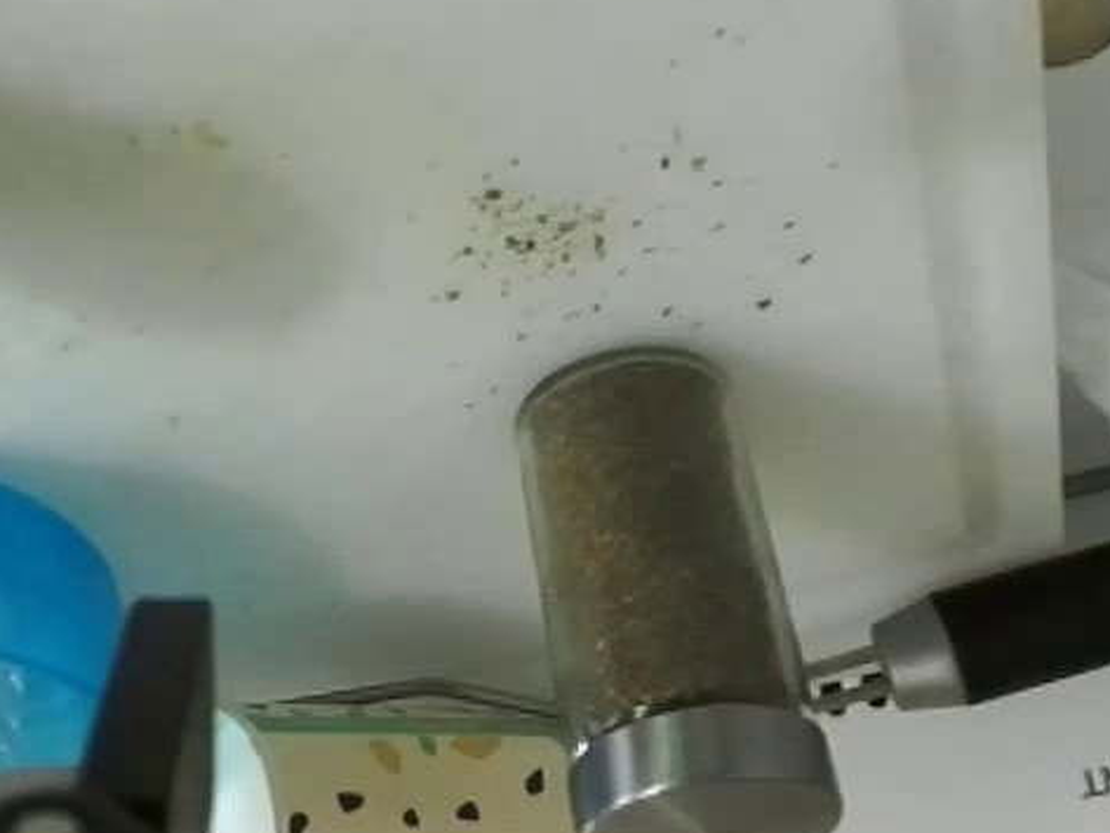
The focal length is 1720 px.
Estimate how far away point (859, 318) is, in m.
0.322
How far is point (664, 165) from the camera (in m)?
0.284
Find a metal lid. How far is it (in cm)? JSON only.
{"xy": [701, 787], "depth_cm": 27.6}
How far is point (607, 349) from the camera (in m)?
0.324
